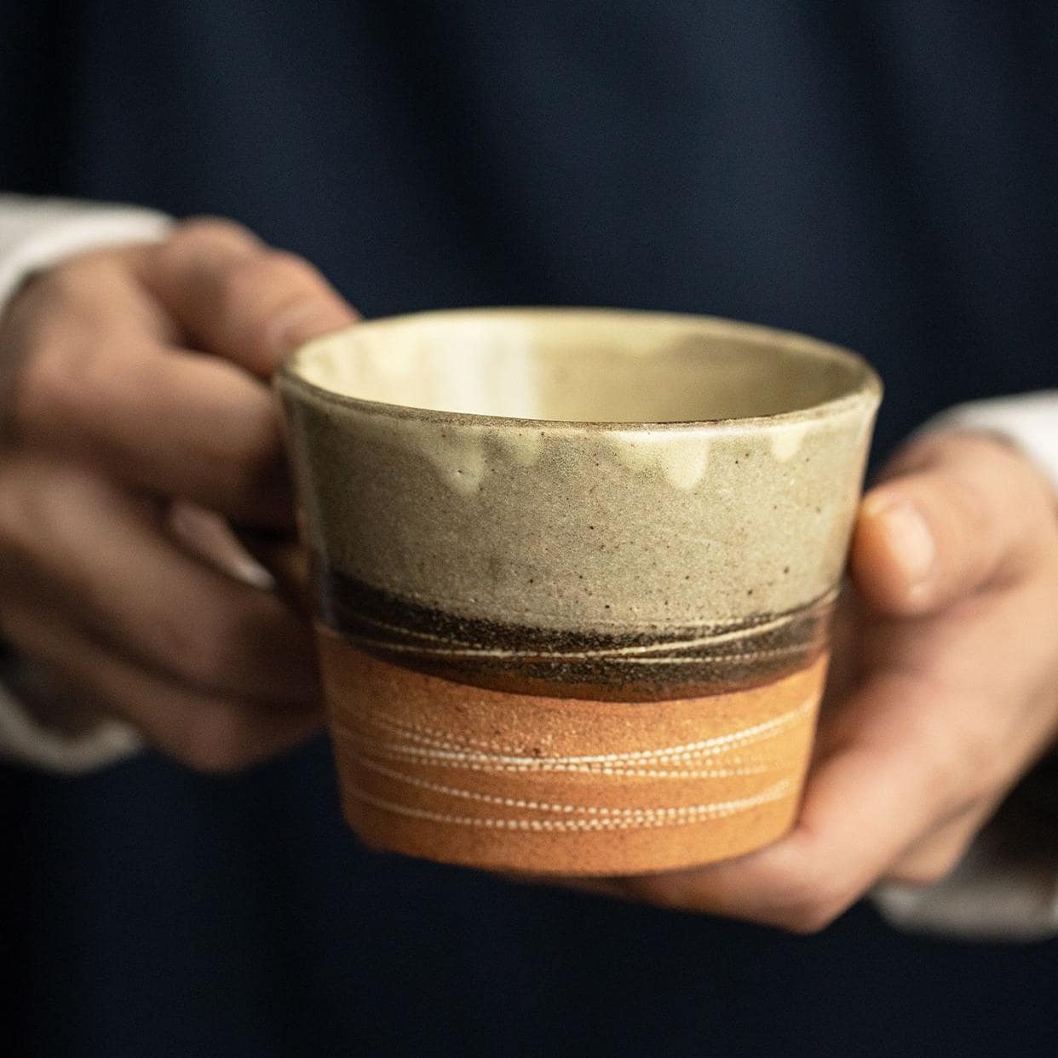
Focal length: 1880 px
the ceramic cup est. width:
3.3 inches
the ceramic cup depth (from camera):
10.5 inches
